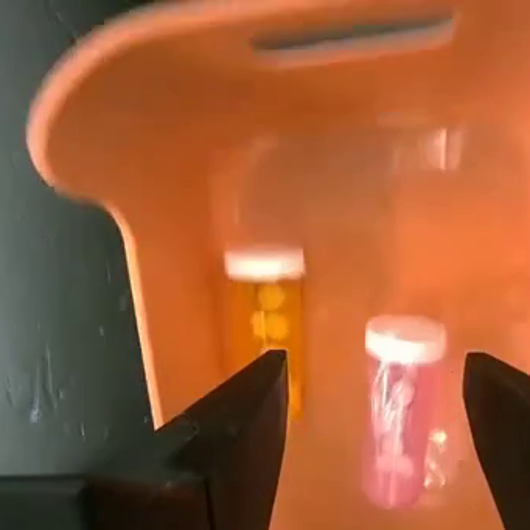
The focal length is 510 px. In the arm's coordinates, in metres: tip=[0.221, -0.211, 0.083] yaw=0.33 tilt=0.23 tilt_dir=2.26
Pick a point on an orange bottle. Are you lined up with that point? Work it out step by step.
Orange bottle: at (263, 317)
Where the gripper would land: (378, 309)
Gap right in the picture ≈ -0.041 m
Gap up in the picture ≈ -0.002 m
Picture right, in the arm's axes = (cos(yaw), sin(yaw)) = (cos(0.33), sin(0.33)) = (0.946, 0.324)
Picture up, in the arm's axes = (-sin(yaw), cos(yaw)) = (-0.324, 0.946)
Move = gap right * picture right + gap up * picture up = -0.041 * (0.946, 0.324) + (-0.002) * (-0.324, 0.946) = (-0.038, -0.015) m
Goal = tip + move = (0.221, -0.211) + (-0.038, -0.015) = (0.183, -0.226) m
Length of the move = sqrt((-0.038)^2 + (-0.015)^2) = 0.041 m
Lined up (within 0.02 m)? 0.041 >= 0.02, so no
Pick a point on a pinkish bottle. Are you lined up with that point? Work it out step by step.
Pinkish bottle: at (401, 407)
Where the gripper would land: (378, 309)
Gap right in the picture ≈ 0.008 m
Gap up in the picture ≈ -0.033 m
Picture right, in the arm's axes = (cos(yaw), sin(yaw)) = (cos(0.33), sin(0.33)) = (0.946, 0.324)
Picture up, in the arm's axes = (-sin(yaw), cos(yaw)) = (-0.324, 0.946)
Move = gap right * picture right + gap up * picture up = 0.008 * (0.946, 0.324) + (-0.033) * (-0.324, 0.946) = (0.018, -0.029) m
Goal = tip + move = (0.221, -0.211) + (0.018, -0.029) = (0.239, -0.240) m
Length of the move = sqrt(0.018^2 + (-0.029)^2) = 0.034 m
Lined up (within 0.02 m)? 0.034 >= 0.02, so no
